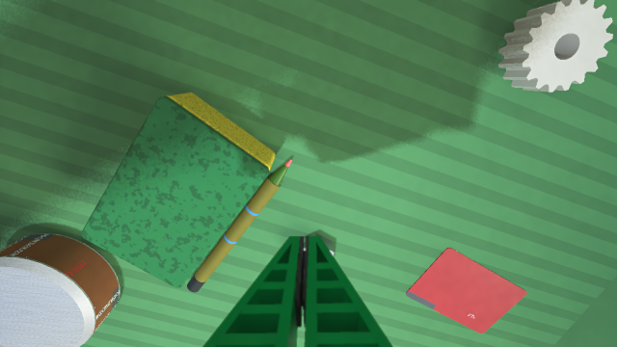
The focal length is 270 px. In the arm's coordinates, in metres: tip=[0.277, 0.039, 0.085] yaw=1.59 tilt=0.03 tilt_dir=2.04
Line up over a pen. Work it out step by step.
Pen: pixel (238, 228)
Spot straight below the gripper: (305, 180)
Error right in the image ~ -0.048 m
Error up in the image ~ -0.029 m
Image right, in the arm's axes = (cos(yaw), sin(yaw)) = (cos(1.59), sin(1.59)) = (-0.019, 1.000)
Image up, in the arm's axes = (-sin(yaw), cos(yaw)) = (-1.000, -0.019)
Move = error right * image right + error up * image up = -0.048 * (-0.019, 1.000) + (-0.029) * (-1.000, -0.019) = (0.030, -0.047) m
Goal = tip + move = (0.277, 0.039) + (0.030, -0.047) = (0.307, -0.008) m
Length of the move = sqrt(0.030**2 + (-0.047)**2) = 0.056 m
Lined up to begin with (within 0.02 m)? 0.056 >= 0.02, so no
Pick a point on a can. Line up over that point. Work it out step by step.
Can: pixel (53, 291)
Spot straight below the gripper: (305, 180)
Error right in the image ~ -0.164 m
Error up in the image ~ -0.054 m
Image right, in the arm's axes = (cos(yaw), sin(yaw)) = (cos(1.59), sin(1.59)) = (-0.019, 1.000)
Image up, in the arm's axes = (-sin(yaw), cos(yaw)) = (-1.000, -0.019)
Move = error right * image right + error up * image up = -0.164 * (-0.019, 1.000) + (-0.054) * (-1.000, -0.019) = (0.057, -0.163) m
Goal = tip + move = (0.277, 0.039) + (0.057, -0.163) = (0.334, -0.124) m
Length of the move = sqrt(0.057**2 + (-0.163)**2) = 0.173 m
Lined up to begin with (within 0.02 m)? 0.173 >= 0.02, so no
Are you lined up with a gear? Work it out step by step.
Gear: pixel (542, 38)
Spot straight below the gripper: (305, 180)
Error right in the image ~ 0.127 m
Error up in the image ~ 0.081 m
Image right, in the arm's axes = (cos(yaw), sin(yaw)) = (cos(1.59), sin(1.59)) = (-0.019, 1.000)
Image up, in the arm's axes = (-sin(yaw), cos(yaw)) = (-1.000, -0.019)
Move = error right * image right + error up * image up = 0.127 * (-0.019, 1.000) + 0.081 * (-1.000, -0.019) = (-0.083, 0.125) m
Goal = tip + move = (0.277, 0.039) + (-0.083, 0.125) = (0.194, 0.164) m
Length of the move = sqrt((-0.083)**2 + 0.125**2) = 0.150 m
Lined up (within 0.02 m)? 0.150 >= 0.02, so no
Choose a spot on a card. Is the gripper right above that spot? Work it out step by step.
Card: pixel (465, 291)
Spot straight below the gripper: (305, 180)
Error right in the image ~ 0.125 m
Error up in the image ~ -0.102 m
Image right, in the arm's axes = (cos(yaw), sin(yaw)) = (cos(1.59), sin(1.59)) = (-0.019, 1.000)
Image up, in the arm's axes = (-sin(yaw), cos(yaw)) = (-1.000, -0.019)
Move = error right * image right + error up * image up = 0.125 * (-0.019, 1.000) + (-0.102) * (-1.000, -0.019) = (0.100, 0.127) m
Goal = tip + move = (0.277, 0.039) + (0.100, 0.127) = (0.377, 0.166) m
Length of the move = sqrt(0.100**2 + 0.127**2) = 0.162 m
Lined up (within 0.02 m)? 0.162 >= 0.02, so no
